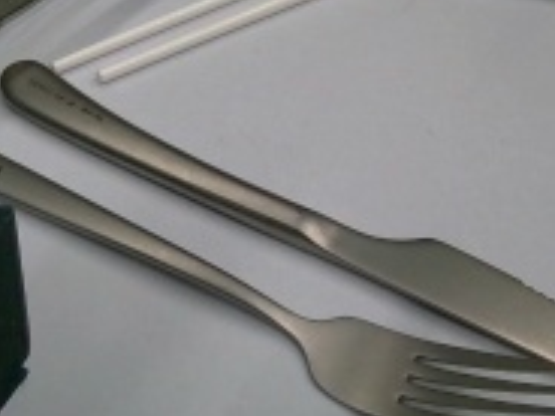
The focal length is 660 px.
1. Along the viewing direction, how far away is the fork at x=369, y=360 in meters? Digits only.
0.162
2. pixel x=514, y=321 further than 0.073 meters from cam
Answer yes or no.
Yes.
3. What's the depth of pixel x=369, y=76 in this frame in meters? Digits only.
0.231
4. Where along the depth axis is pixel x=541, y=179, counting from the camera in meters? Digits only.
0.209
